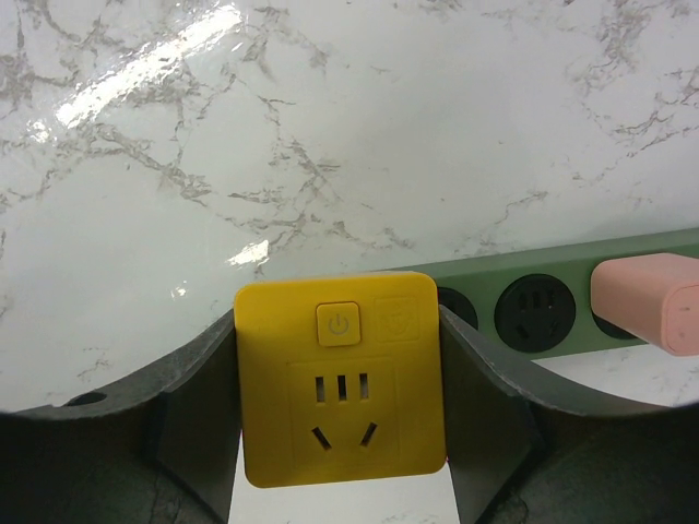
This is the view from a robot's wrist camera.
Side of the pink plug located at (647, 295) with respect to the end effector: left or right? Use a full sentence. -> The side of the gripper that the pink plug located at (647, 295) is on is the right.
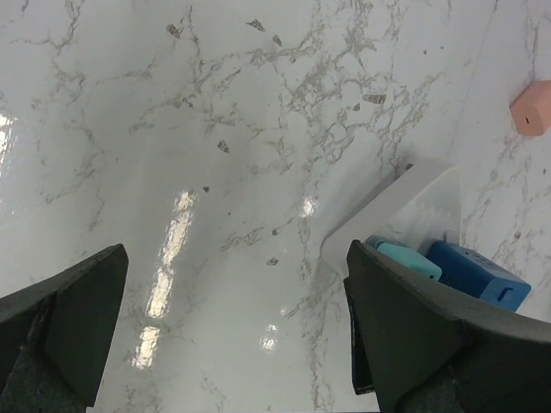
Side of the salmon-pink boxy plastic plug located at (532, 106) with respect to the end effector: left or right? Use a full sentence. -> The side of the gripper that the salmon-pink boxy plastic plug located at (532, 106) is on is the right.
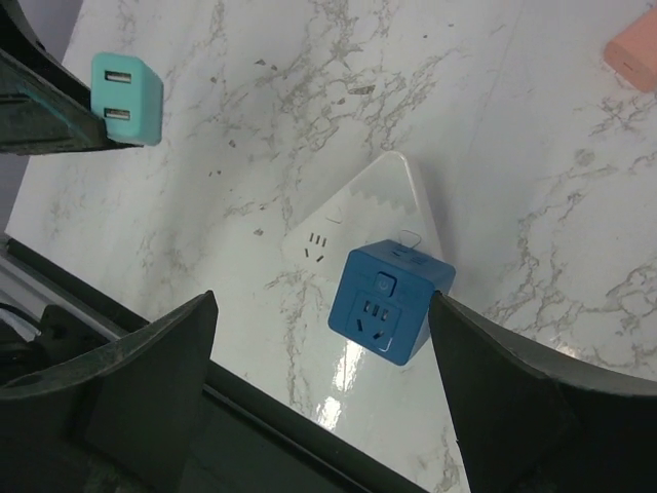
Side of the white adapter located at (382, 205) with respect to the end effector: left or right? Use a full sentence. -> The side of the gripper that the white adapter located at (382, 205) is on is the right.
